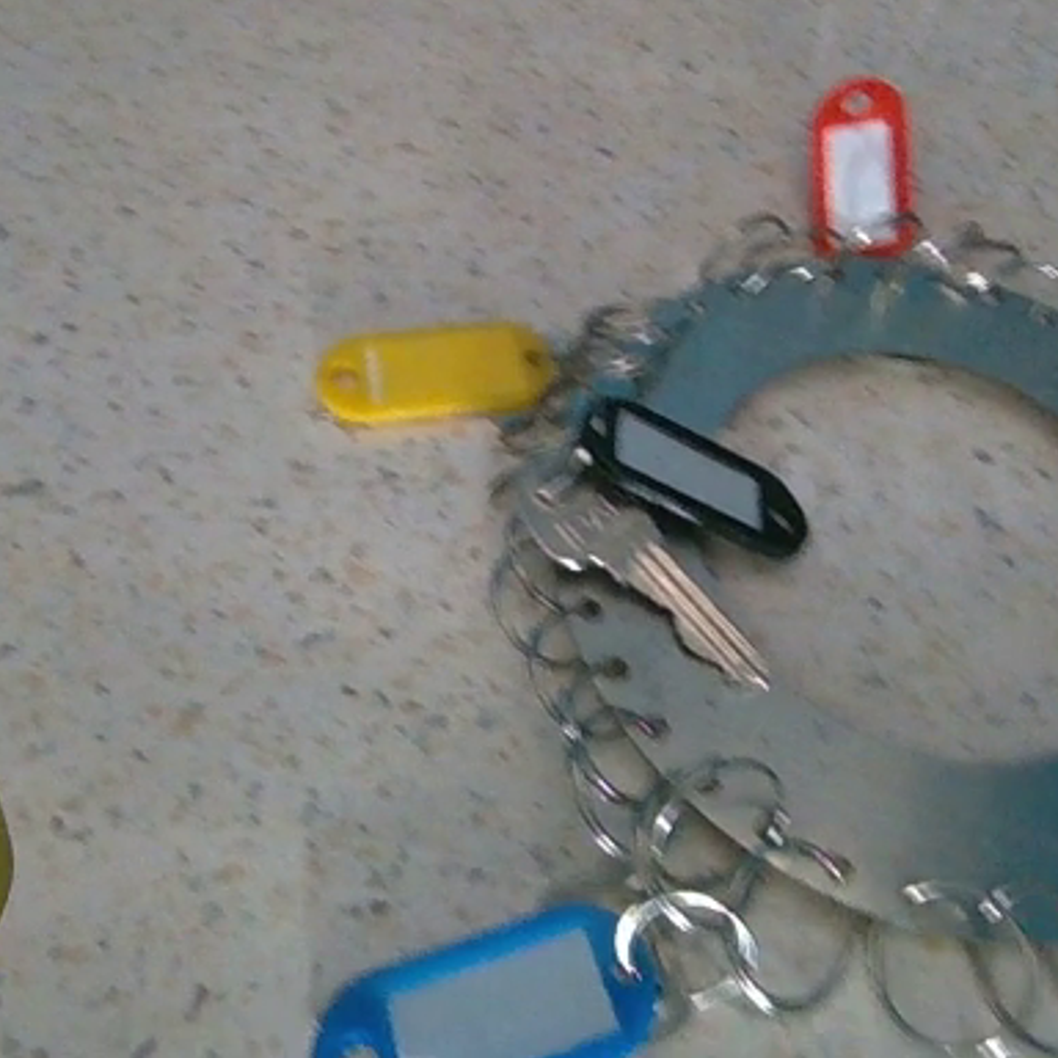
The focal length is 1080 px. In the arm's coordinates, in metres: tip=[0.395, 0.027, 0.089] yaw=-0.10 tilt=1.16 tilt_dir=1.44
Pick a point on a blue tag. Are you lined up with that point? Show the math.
Blue tag: pixel (535, 990)
Where the gripper would land if lowered vertically: (500, 1010)
Gap right in the picture: about 0.006 m
Gap up in the picture: about 0.003 m
Picture right, in the arm's axes = (cos(yaw), sin(yaw)) = (cos(-0.10), sin(-0.10)) = (0.995, -0.100)
Picture up, in the arm's axes = (-sin(yaw), cos(yaw)) = (0.100, 0.995)
Move = gap right * picture right + gap up * picture up = 0.006 * (0.995, -0.100) + 0.003 * (0.100, 0.995) = (0.006, 0.002) m
Goal = tip + move = (0.395, 0.027) + (0.006, 0.002) = (0.401, 0.029) m
Length of the move = sqrt(0.006^2 + 0.002^2) = 0.006 m
Lined up (within 0.02 m)? 0.006 < 0.02, so yes
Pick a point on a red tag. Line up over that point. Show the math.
Red tag: pixel (861, 144)
Where the gripper would land if lowered vertically: (500, 1010)
Gap right in the picture: about 0.083 m
Gap up in the picture: about 0.176 m
Picture right, in the arm's axes = (cos(yaw), sin(yaw)) = (cos(-0.10), sin(-0.10)) = (0.995, -0.100)
Picture up, in the arm's axes = (-sin(yaw), cos(yaw)) = (0.100, 0.995)
Move = gap right * picture right + gap up * picture up = 0.083 * (0.995, -0.100) + 0.176 * (0.100, 0.995) = (0.100, 0.167) m
Goal = tip + move = (0.395, 0.027) + (0.100, 0.167) = (0.495, 0.194) m
Length of the move = sqrt(0.100^2 + 0.167^2) = 0.195 m
Already lined up (within 0.02 m)? 0.195 >= 0.02, so no
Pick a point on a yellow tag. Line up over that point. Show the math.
Yellow tag: pixel (409, 376)
Where the gripper would land if lowered vertically: (500, 1010)
Gap right in the picture: about -0.020 m
Gap up in the picture: about 0.115 m
Picture right, in the arm's axes = (cos(yaw), sin(yaw)) = (cos(-0.10), sin(-0.10)) = (0.995, -0.100)
Picture up, in the arm's axes = (-sin(yaw), cos(yaw)) = (0.100, 0.995)
Move = gap right * picture right + gap up * picture up = -0.020 * (0.995, -0.100) + 0.115 * (0.100, 0.995) = (-0.008, 0.116) m
Goal = tip + move = (0.395, 0.027) + (-0.008, 0.116) = (0.387, 0.143) m
Length of the move = sqrt((-0.008)^2 + 0.116^2) = 0.116 m
Already lined up (within 0.02 m)? 0.116 >= 0.02, so no
